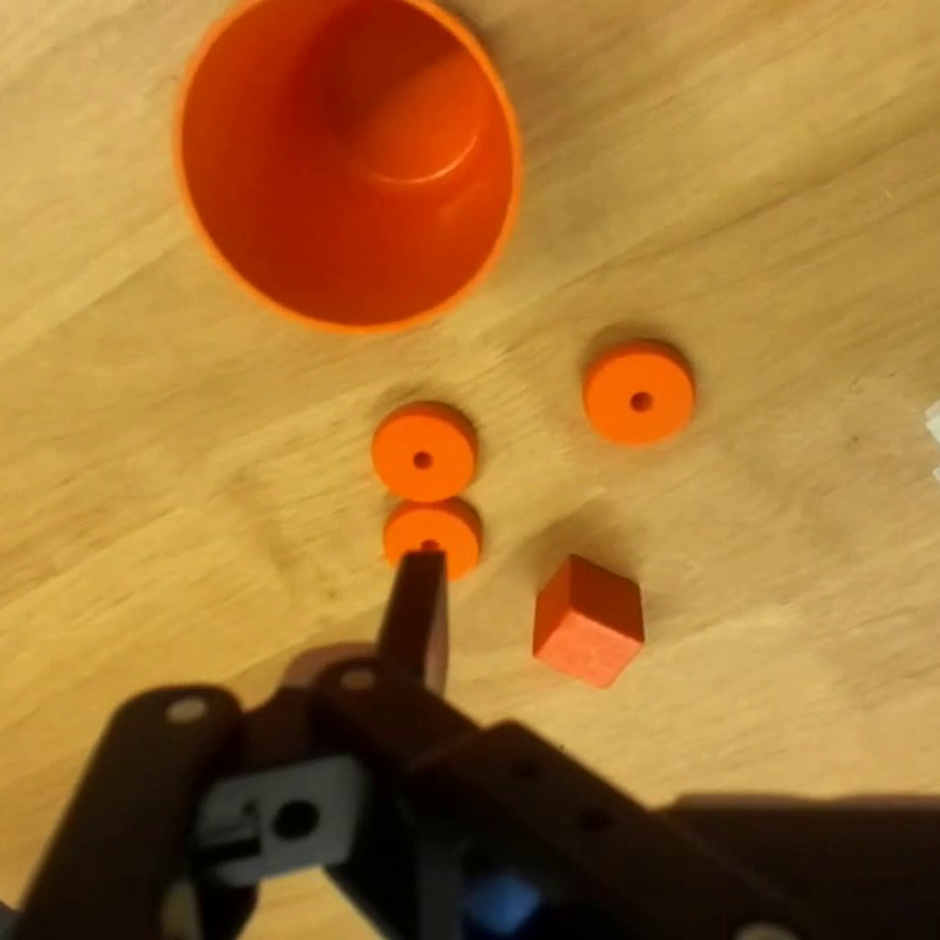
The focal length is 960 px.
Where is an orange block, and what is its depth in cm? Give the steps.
Position in the image: (586, 624)
Opposite edges: (537, 598), (641, 647)
Size in pixels = sqrt((641 - 537)^2 + (647 - 598)^2) = 115 px
Real size: about 4.3 cm
Depth = focal length * real size / size in pixels = 960 * 4.3 / 115 = 35.9 cm
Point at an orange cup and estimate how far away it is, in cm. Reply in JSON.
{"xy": [350, 170], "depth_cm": 28.6}
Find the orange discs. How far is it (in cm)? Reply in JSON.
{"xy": [640, 393], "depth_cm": 32.3}
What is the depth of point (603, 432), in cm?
32.5
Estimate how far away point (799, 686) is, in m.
0.39
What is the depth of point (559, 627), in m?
0.34
